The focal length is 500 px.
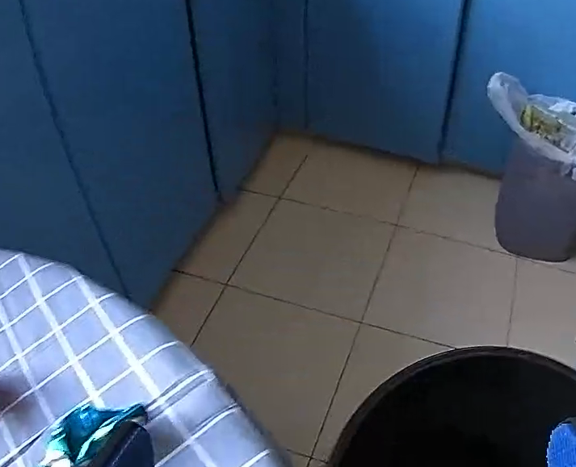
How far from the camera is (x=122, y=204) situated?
0.83 meters

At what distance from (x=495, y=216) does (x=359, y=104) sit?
1.479ft

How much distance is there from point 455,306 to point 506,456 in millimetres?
637

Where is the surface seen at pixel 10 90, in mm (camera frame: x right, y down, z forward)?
(-348, -186, 538)

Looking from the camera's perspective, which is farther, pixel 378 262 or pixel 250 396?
pixel 378 262

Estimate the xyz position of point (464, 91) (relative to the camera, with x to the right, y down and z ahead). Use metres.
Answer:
(0.410, -0.351, 1.113)

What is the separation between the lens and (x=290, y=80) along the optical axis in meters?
1.29

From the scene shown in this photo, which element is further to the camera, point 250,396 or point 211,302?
point 211,302

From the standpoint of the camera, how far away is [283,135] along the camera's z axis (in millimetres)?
1443

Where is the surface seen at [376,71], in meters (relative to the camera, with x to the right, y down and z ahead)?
(0.206, -0.404, 1.173)

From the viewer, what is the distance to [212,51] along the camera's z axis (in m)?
0.97

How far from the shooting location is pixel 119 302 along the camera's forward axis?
0.27 metres

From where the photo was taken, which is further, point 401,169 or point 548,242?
point 401,169

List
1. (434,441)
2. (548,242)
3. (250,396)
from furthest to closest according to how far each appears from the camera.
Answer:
(548,242), (250,396), (434,441)

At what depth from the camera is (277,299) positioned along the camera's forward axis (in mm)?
1029

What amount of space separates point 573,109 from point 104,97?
37.48 inches

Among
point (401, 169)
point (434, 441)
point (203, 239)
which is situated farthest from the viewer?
point (401, 169)

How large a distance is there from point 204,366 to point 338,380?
69.4cm

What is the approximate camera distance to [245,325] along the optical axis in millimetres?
985

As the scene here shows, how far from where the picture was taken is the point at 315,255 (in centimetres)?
111.4

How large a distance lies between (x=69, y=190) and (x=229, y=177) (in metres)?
0.54

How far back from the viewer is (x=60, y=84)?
2.030 feet

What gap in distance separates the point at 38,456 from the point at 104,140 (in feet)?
2.03
